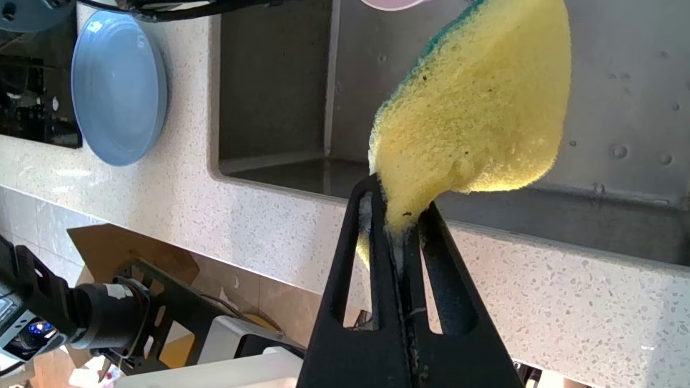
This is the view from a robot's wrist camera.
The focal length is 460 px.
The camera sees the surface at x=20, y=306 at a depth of 49 cm.
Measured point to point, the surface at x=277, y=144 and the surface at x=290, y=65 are 11 cm apart.
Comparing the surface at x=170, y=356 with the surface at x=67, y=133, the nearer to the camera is the surface at x=170, y=356.
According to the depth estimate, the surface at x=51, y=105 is 74 cm from the camera.
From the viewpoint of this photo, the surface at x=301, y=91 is 66 cm away.
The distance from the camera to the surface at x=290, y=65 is 64 cm.
